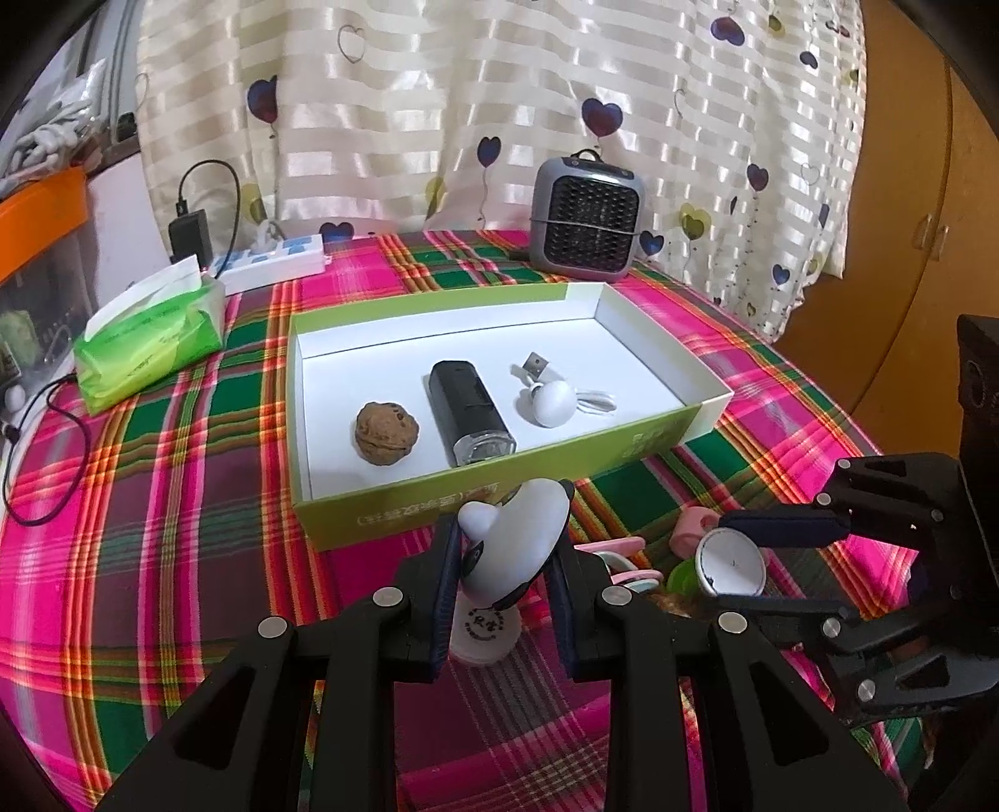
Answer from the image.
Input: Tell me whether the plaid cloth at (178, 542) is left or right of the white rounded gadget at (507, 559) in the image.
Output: left
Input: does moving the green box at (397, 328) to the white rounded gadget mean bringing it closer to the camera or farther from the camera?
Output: closer
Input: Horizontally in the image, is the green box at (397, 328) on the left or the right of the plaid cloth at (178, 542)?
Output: right
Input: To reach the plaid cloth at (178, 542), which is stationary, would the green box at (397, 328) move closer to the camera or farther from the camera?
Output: closer
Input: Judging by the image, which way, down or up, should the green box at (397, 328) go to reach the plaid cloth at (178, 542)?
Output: down
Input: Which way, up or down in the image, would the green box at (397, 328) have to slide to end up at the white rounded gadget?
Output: down
